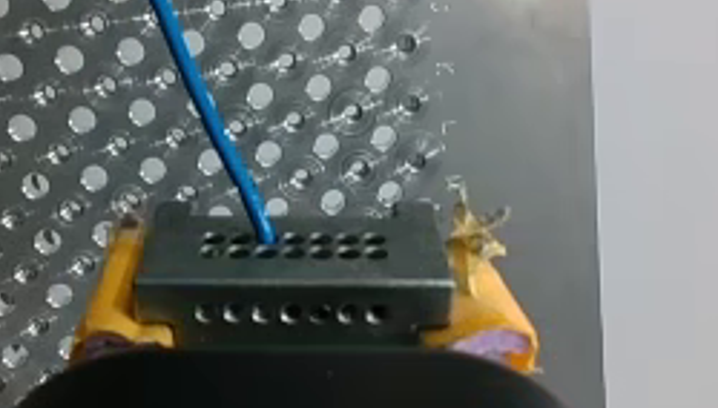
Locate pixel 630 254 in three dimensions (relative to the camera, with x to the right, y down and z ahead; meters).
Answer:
(0.109, 0.020, 0.359)

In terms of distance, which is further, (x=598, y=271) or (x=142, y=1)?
(x=598, y=271)

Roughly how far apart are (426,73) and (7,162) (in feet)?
0.500

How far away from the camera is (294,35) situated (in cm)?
30.7

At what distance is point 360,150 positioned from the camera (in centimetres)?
32.5

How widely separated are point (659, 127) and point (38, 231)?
0.239 m

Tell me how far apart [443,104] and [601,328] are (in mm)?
114

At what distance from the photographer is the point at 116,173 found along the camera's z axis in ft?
0.975

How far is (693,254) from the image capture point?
365 mm

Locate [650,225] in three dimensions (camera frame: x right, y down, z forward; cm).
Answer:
(11.7, 0.9, 35.9)

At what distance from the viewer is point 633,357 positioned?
1.212 ft

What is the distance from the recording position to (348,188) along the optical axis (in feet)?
1.069

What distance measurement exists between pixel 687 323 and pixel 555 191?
89 millimetres

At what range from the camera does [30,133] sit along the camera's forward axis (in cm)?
28.9

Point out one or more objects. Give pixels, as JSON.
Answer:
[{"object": "single blue cable", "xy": [173, 38]}]

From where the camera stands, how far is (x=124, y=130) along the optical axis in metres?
0.294
